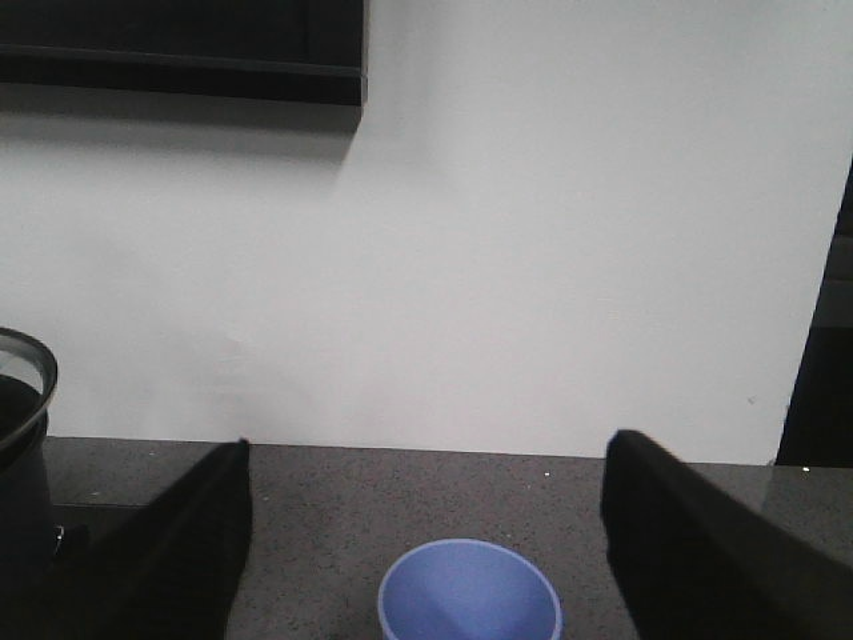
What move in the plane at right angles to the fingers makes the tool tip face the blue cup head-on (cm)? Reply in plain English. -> Shift 2 centimeters right and 18 centimeters down.
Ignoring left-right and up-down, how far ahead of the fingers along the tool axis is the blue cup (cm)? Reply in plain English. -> The blue cup: 16 centimeters.
